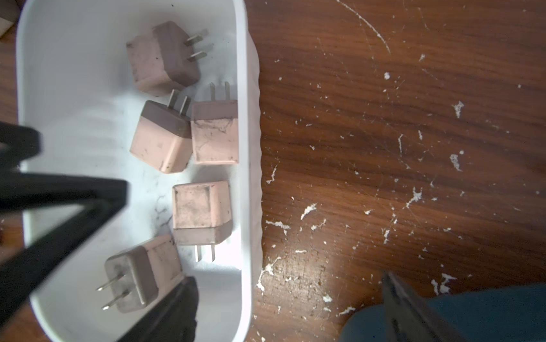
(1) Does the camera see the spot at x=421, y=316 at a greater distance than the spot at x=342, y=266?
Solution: Nope
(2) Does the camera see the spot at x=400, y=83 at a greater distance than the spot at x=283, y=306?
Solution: Nope
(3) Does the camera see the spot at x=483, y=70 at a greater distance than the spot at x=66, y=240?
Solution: Yep
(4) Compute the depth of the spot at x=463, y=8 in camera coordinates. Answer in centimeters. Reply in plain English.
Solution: Close to 15.6 centimeters.
